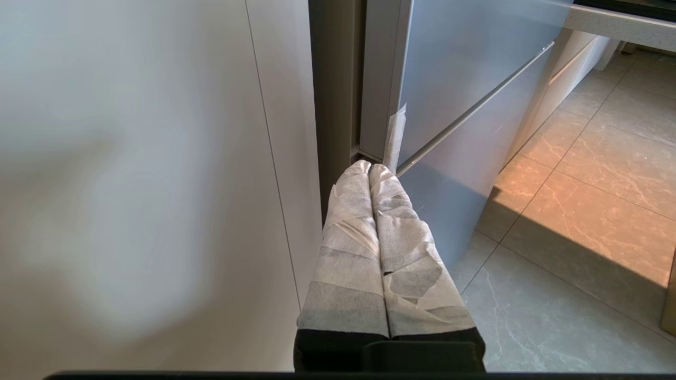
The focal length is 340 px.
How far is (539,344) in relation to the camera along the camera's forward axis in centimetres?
104.0

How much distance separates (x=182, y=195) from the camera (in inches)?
11.43

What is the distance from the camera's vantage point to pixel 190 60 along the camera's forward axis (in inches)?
9.59

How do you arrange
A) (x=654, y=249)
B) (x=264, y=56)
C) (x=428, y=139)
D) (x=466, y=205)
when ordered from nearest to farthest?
(x=264, y=56), (x=428, y=139), (x=466, y=205), (x=654, y=249)

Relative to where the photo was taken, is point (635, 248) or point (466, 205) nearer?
point (466, 205)

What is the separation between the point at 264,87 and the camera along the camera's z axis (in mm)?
307

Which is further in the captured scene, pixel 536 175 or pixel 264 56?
pixel 536 175

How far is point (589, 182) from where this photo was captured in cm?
150.5

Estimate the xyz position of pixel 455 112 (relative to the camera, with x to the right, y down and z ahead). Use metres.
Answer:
(0.163, -0.115, 0.474)

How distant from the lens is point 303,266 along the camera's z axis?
0.52 metres

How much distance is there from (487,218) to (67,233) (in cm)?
138.1

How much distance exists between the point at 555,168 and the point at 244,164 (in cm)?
165.0

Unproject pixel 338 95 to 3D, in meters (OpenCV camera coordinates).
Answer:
(0.001, -0.106, 0.365)

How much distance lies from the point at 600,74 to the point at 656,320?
1.69 m

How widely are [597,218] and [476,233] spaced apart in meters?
0.52

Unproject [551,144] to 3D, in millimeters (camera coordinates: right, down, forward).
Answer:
(1052, -248, 1680)

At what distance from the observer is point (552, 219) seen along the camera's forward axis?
53.77 inches

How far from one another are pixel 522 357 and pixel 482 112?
0.83m

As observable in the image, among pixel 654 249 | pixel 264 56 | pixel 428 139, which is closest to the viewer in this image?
pixel 264 56

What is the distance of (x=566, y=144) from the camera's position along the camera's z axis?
5.510 feet

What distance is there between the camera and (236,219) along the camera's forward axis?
0.36 meters

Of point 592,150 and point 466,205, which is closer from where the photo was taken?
point 466,205

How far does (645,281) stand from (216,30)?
1.54 metres
